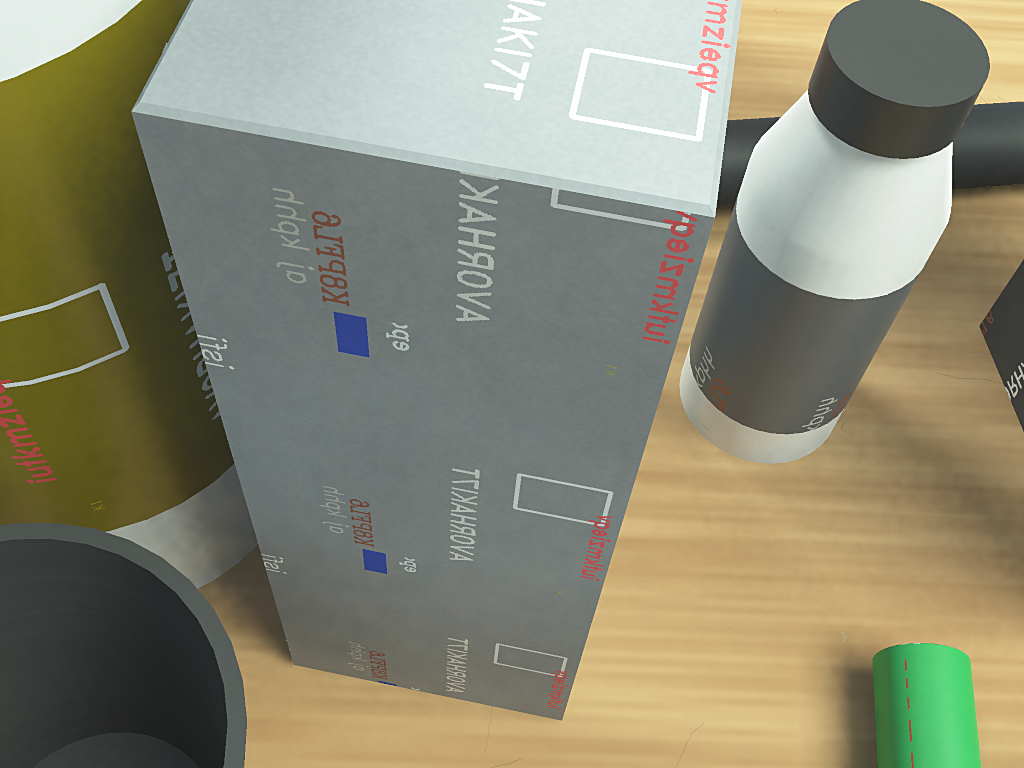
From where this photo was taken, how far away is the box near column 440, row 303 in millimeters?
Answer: That's 139 millimetres.
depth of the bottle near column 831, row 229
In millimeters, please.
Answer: That's 229 millimetres.
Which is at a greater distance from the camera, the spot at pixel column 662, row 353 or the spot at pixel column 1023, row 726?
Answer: My answer is the spot at pixel column 1023, row 726.
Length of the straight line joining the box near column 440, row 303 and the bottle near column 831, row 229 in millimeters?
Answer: I get 117 millimetres.
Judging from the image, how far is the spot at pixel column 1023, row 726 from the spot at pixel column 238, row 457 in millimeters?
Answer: Close to 192 millimetres.
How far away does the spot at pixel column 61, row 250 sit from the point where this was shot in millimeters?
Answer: It's roughly 170 millimetres from the lens.
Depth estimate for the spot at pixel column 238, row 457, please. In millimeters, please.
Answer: Somewhere near 183 millimetres.
